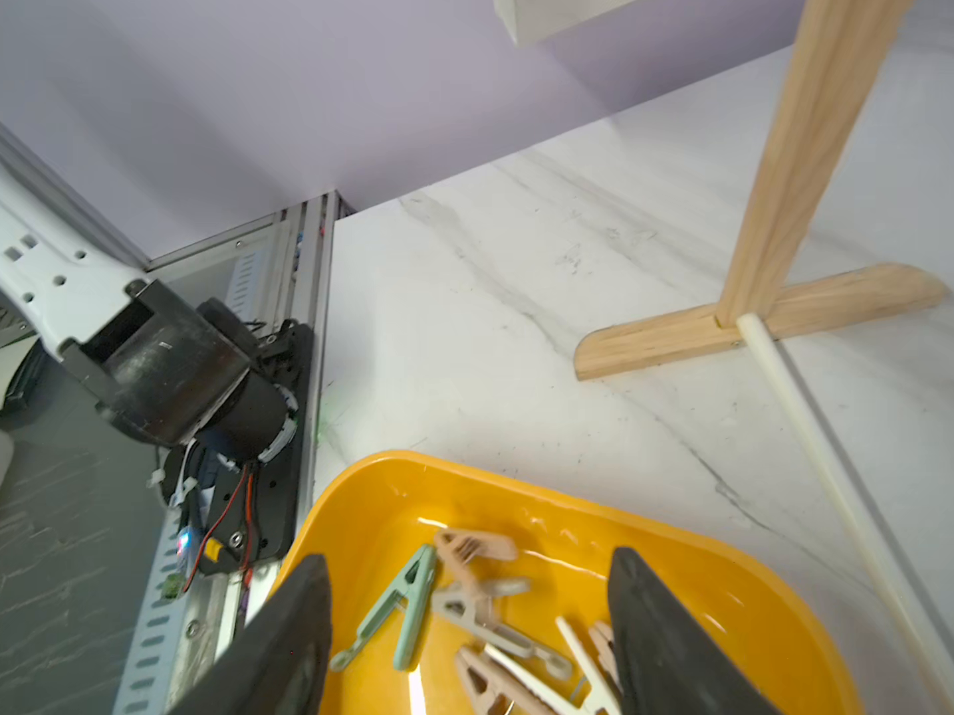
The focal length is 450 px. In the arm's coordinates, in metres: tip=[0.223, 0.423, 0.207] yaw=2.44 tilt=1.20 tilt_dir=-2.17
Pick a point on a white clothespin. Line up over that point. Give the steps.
White clothespin: pixel (601, 702)
Going straight down, the gripper lands at: (556, 675)
Offset right in the picture ≈ 0.020 m
Offset up in the picture ≈ -0.010 m
Picture right, in the arm's axes = (cos(yaw), sin(yaw)) = (cos(2.44), sin(2.44)) = (-0.764, 0.645)
Picture up, in the arm's axes = (-sin(yaw), cos(yaw)) = (-0.645, -0.764)
Move = offset right × picture right + offset up × picture up = 0.020 × (-0.764, 0.645) + (-0.010) × (-0.645, -0.764) = (-0.009, 0.021) m
Target = tip + move = (0.223, 0.423) + (-0.009, 0.021) = (0.214, 0.444) m
Length of the move = √((-0.009)² + 0.021²) = 0.023 m
Lined up already (within 0.02 m)? 0.023 ≥ 0.02, so no
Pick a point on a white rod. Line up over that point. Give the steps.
White rod: pixel (899, 594)
Going straight down, the gripper lands at: (556, 675)
Offset right in the picture ≈ 0.157 m
Offset up in the picture ≈ 0.024 m
Picture right, in the arm's axes = (cos(yaw), sin(yaw)) = (cos(2.44), sin(2.44)) = (-0.764, 0.645)
Picture up, in the arm's axes = (-sin(yaw), cos(yaw)) = (-0.645, -0.764)
Move = offset right × picture right + offset up × picture up = 0.157 × (-0.764, 0.645) + 0.024 × (-0.645, -0.764) = (-0.135, 0.083) m
Target = tip + move = (0.223, 0.423) + (-0.135, 0.083) = (0.088, 0.506) m
Length of the move = √((-0.135)² + 0.083²) = 0.158 m
Lined up already (within 0.02 m)? 0.158 ≥ 0.02, so no
